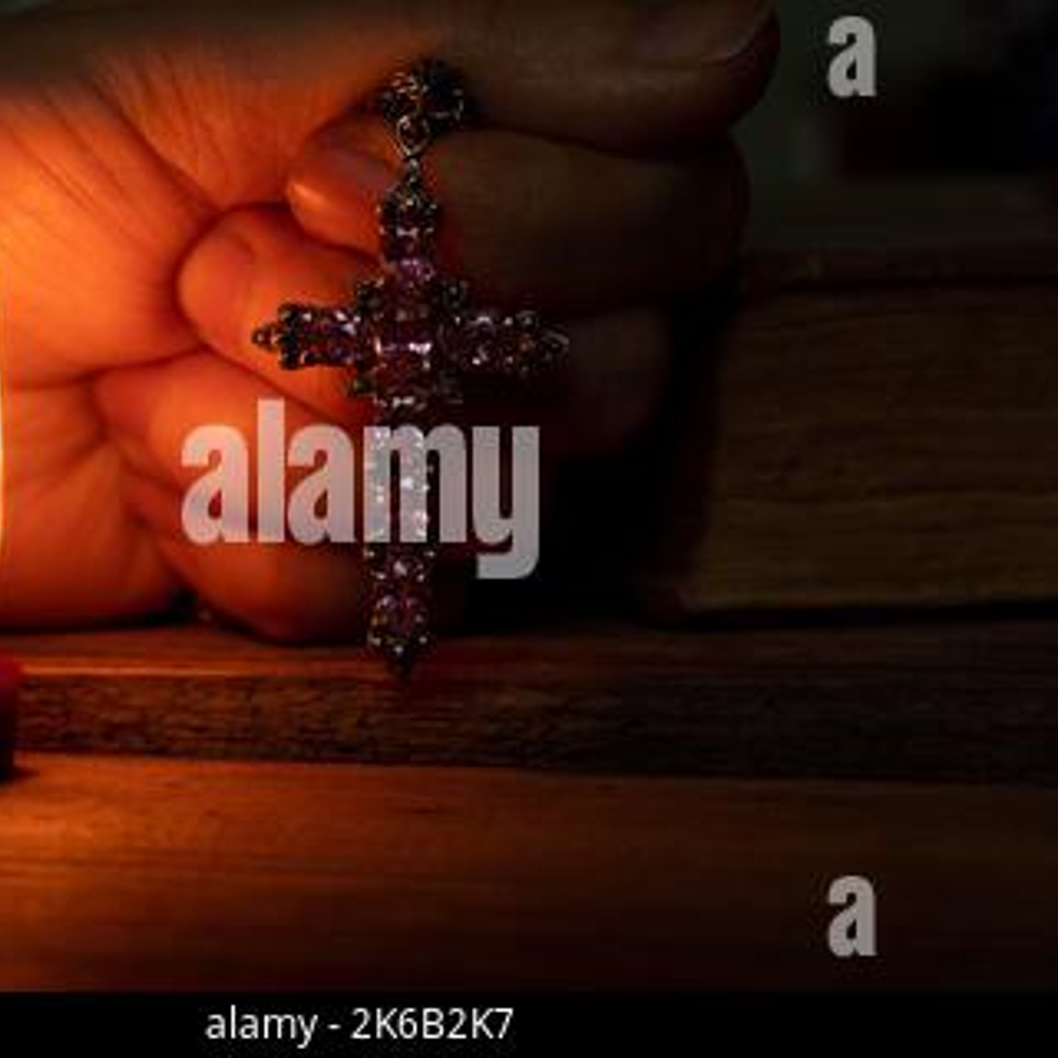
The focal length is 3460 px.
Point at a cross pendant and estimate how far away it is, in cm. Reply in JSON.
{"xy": [411, 358], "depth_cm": 40.8}
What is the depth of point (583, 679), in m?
0.406
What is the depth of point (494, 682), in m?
0.406
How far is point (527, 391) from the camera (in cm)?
42.1
